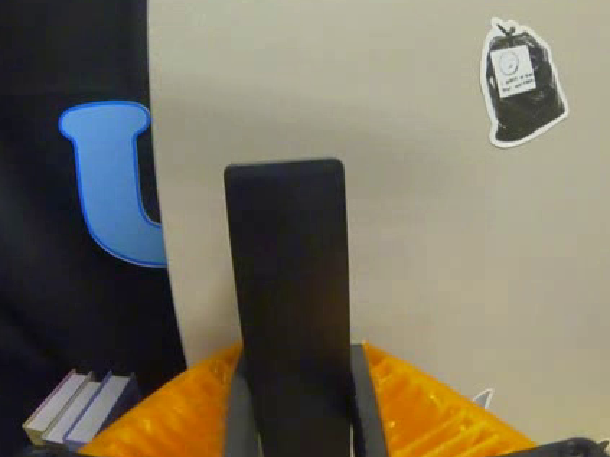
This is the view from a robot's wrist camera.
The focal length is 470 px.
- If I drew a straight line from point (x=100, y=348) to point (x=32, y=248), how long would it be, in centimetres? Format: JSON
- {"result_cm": 23.0}
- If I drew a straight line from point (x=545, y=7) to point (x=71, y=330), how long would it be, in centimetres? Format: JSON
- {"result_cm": 84.8}
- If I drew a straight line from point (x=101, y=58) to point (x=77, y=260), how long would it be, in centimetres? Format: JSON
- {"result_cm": 37.2}
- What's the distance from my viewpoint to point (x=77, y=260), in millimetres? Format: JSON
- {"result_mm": 713}
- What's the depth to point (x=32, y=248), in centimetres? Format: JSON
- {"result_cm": 70.3}
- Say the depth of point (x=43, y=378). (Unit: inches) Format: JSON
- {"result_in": 30.7}
